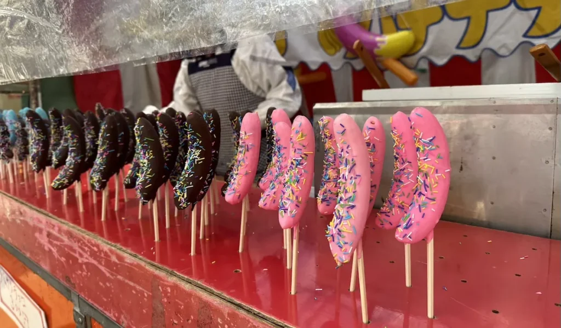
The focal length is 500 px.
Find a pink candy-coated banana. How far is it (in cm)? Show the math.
Pixel: (350, 190)
Edges: (347, 262), (352, 118)
Span in the image = sqrt((352 - 347)^2 + (262 - 118)^2) = 144 px
Real span: about 18.0 cm
Depth = focal length * real span / span in the image = 500 * 18.0 / 144 = 62.5 cm
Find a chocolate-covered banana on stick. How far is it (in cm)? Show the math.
Pixel: (149, 167)
Edges: (144, 119), (155, 240)
Span in the image = sqrt((155 - 144)^2 + (240 - 119)^2) = 121 px
Real span: about 21.4 cm
Depth = focal length * real span / span in the image = 500 * 21.4 / 121 = 88.4 cm
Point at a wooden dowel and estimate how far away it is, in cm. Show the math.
Pixel: (429, 277)
Edges: (430, 233), (430, 318)
Span in the image = 318 - 233 = 85 px
Real span: about 11.1 cm
Depth = focal length * real span / span in the image = 500 * 11.1 / 85 = 65.3 cm
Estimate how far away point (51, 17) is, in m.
0.902
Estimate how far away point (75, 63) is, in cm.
92.5
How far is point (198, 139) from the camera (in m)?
0.817
